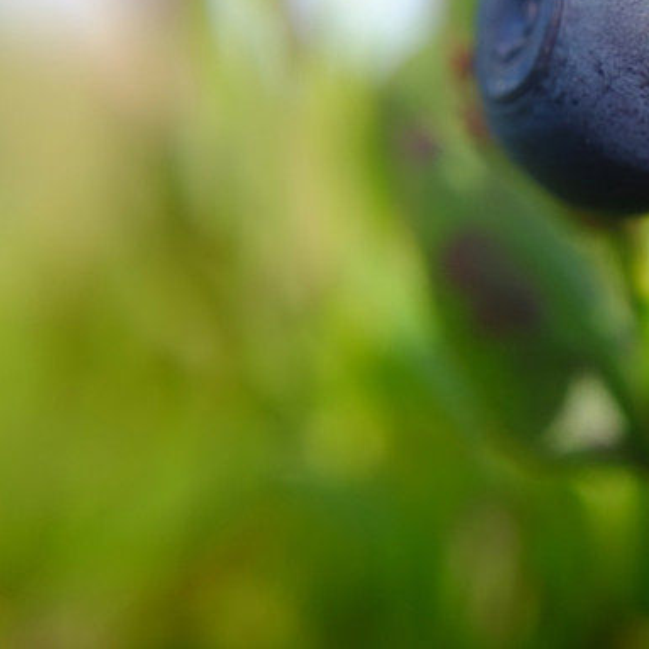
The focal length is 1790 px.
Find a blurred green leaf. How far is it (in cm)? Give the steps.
Location: (499, 265)
Edges: (400, 78), (624, 410)
Span in pixels = √((624 − 400)² + (410 − 78)²) = 400 px
Actual span ≈ 1.1 cm
Distance = focal length × actual span ÷ span in pixels = 1790 × 1.1 ÷ 400 = 4.9 cm
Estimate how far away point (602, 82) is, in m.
0.037
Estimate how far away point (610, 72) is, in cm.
3.7
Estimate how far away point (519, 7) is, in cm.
3.9
